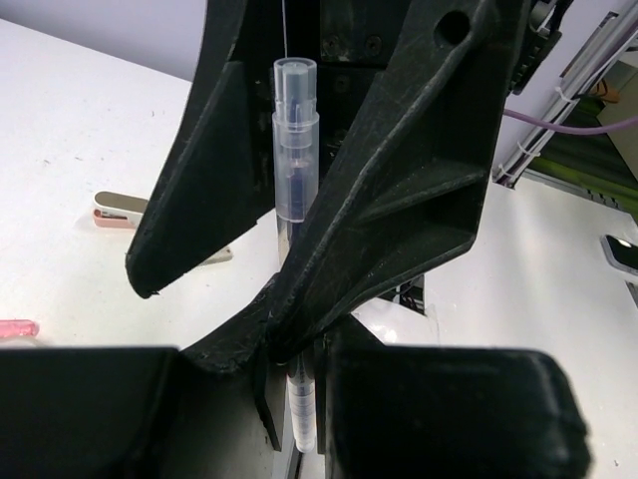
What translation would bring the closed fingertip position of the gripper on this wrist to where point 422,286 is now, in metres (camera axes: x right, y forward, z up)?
(0.150, 0.395, -0.044)

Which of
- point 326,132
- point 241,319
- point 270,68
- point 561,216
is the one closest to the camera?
point 241,319

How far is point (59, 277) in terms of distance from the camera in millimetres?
418

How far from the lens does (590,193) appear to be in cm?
83.5

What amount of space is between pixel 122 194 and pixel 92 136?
0.164 metres

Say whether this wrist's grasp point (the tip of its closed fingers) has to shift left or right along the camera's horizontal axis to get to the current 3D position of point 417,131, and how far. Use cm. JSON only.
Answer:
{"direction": "right", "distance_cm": 3.1}

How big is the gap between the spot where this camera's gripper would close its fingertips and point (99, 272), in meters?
0.370

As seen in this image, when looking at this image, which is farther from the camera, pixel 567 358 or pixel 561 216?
pixel 561 216

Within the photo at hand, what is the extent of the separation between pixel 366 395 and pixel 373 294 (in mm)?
74

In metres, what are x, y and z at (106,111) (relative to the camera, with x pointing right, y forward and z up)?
(-0.328, 0.598, 0.203)

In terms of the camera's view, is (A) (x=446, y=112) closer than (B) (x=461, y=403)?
No

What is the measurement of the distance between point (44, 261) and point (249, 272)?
0.224 meters

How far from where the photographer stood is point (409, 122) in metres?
0.084

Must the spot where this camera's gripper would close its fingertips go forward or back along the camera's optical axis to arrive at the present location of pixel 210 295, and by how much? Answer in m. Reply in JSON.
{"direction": "forward", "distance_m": 0.302}

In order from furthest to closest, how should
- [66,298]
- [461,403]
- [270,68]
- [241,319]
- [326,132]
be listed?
[66,298], [326,132], [270,68], [241,319], [461,403]

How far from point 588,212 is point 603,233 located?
55mm

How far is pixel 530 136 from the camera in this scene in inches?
26.96

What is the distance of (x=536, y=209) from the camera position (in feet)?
2.416

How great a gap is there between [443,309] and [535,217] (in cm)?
33.2

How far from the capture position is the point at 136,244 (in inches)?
3.95

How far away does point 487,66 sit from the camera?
0.328 feet

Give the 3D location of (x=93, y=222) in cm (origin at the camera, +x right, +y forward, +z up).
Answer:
(-27.4, 47.2, 2.6)

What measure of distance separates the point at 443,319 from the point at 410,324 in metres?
0.054

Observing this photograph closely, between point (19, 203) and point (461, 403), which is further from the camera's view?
point (19, 203)

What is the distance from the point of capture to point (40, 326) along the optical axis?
1.254 ft

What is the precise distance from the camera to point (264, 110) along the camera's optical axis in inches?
4.80

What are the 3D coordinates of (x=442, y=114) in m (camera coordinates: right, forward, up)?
(0.035, 0.110, 0.036)
